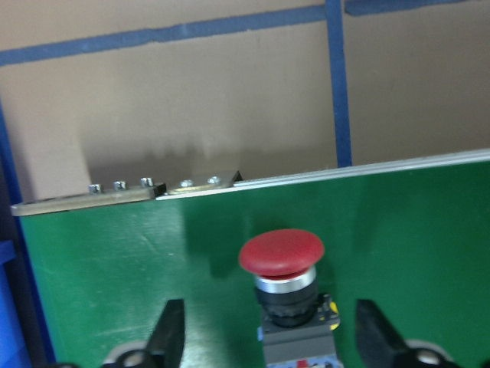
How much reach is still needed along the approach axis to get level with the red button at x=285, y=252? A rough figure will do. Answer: 0.01m.
